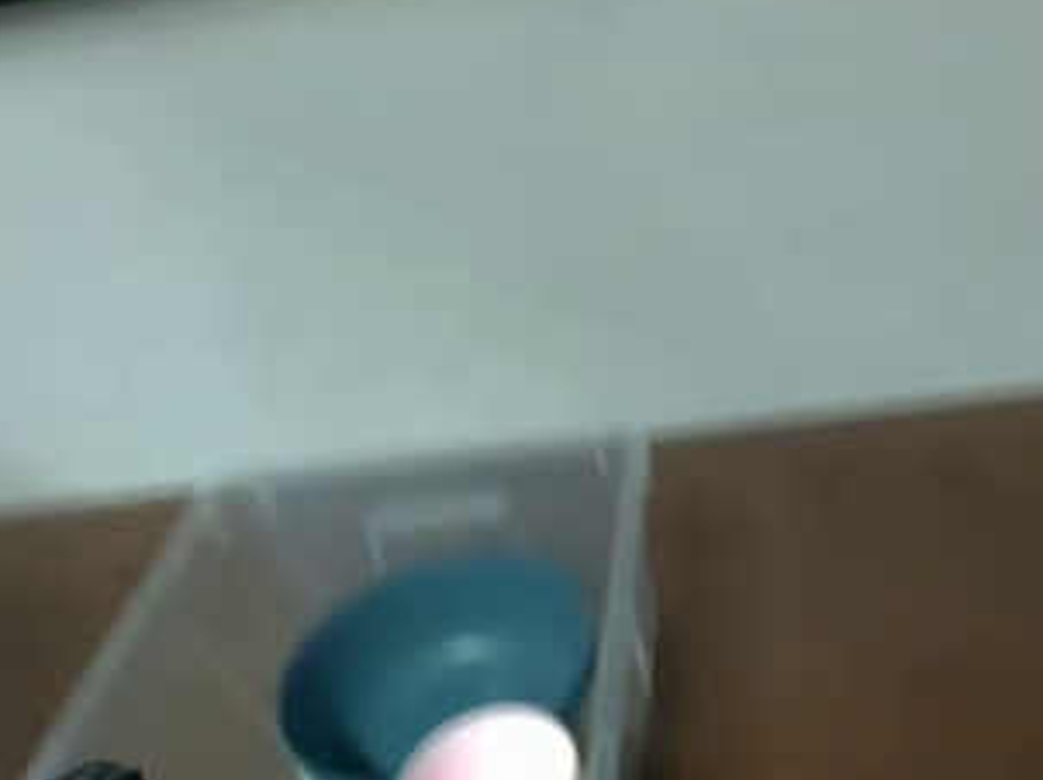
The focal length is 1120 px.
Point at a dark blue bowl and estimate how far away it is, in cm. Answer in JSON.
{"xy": [464, 633], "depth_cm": 64.9}
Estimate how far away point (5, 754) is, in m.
0.731
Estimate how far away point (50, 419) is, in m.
0.927
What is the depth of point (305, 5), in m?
0.712
